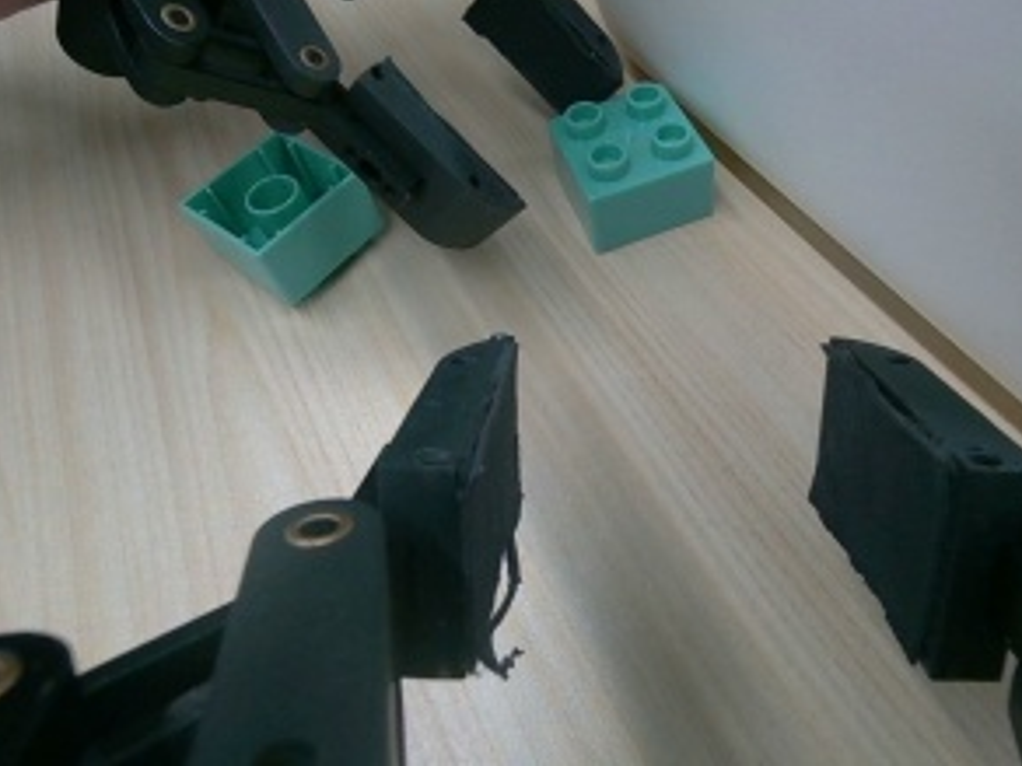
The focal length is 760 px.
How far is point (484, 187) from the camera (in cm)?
15.3
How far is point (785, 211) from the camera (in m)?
0.190
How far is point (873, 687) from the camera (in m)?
0.127
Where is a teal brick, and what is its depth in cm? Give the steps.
Position in the image: (635, 159)
Opposite edges: (612, 98), (660, 234)
Size in pixels = √((660 − 612)² + (234 − 98)²) = 144 px
Physical size ≈ 3.7 cm
Distance = focal length × physical size / size in pixels = 760 × 3.7 / 144 = 19.5 cm
